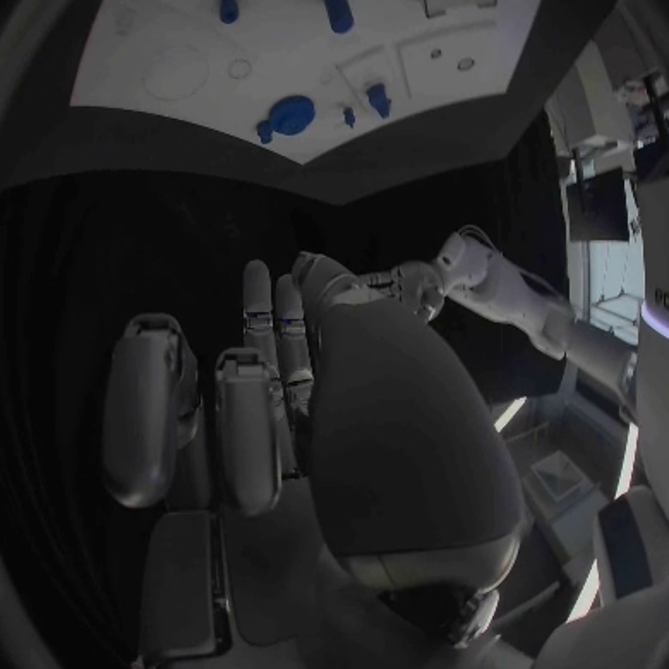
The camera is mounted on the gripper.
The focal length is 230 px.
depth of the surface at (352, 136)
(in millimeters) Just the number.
352

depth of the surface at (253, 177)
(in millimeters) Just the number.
400

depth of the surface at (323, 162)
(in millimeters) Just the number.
434

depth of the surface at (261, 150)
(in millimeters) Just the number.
320

